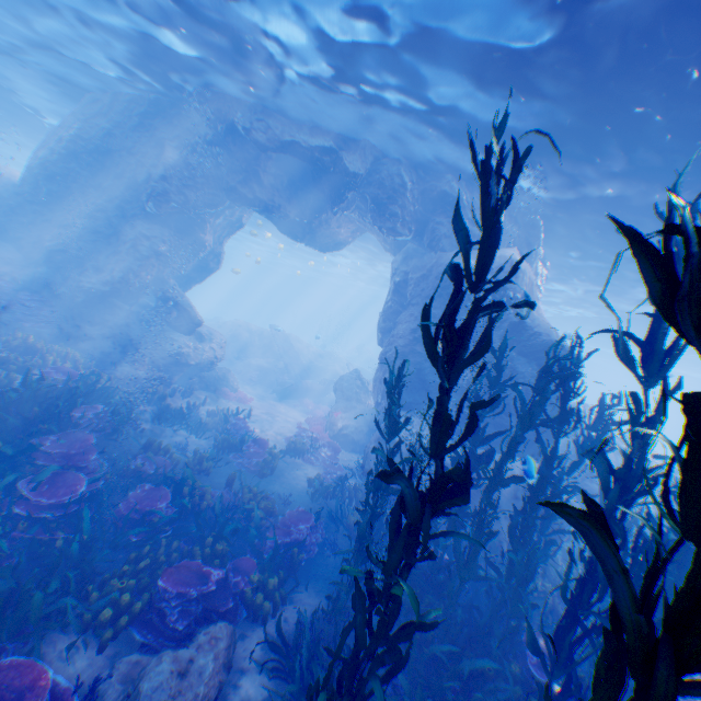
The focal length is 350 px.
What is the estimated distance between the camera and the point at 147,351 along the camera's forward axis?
16.2m

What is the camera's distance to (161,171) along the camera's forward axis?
14.5 metres

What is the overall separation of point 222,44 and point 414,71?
5820 millimetres

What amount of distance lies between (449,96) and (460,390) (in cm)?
920

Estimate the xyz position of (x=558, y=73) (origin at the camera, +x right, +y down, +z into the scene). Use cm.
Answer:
(471, -627, 795)

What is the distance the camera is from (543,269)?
663 inches

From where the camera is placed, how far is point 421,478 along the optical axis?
3525 millimetres

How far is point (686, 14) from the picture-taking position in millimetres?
6055

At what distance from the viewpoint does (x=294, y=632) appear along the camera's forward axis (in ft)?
22.5

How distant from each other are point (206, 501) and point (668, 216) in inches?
406

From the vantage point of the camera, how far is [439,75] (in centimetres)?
901

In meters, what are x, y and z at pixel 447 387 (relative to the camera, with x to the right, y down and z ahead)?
(0.93, 0.35, 3.37)

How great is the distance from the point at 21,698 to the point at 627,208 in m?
18.5

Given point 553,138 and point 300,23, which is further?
point 553,138

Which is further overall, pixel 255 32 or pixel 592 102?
pixel 255 32

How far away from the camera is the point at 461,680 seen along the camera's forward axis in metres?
6.24

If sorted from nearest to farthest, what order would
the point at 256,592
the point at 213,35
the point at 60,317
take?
the point at 256,592 < the point at 213,35 < the point at 60,317

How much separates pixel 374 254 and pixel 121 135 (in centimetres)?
2082

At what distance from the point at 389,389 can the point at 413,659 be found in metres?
4.78

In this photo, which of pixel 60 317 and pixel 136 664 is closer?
pixel 136 664

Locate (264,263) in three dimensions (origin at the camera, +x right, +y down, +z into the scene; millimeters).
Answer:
(-17402, -17624, 70938)

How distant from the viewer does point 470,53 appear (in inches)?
319

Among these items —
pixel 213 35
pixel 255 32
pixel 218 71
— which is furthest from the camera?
pixel 218 71
